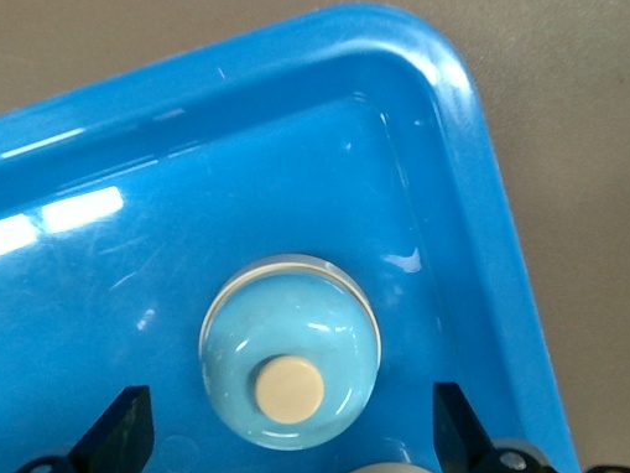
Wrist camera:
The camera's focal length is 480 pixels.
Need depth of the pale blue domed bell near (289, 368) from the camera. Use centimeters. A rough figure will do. 14
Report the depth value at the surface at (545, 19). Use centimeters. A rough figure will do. 16
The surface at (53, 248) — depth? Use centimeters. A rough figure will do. 17
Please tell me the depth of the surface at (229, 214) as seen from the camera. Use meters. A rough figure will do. 0.17
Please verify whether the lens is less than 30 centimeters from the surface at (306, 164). yes
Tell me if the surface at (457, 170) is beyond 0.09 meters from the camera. yes
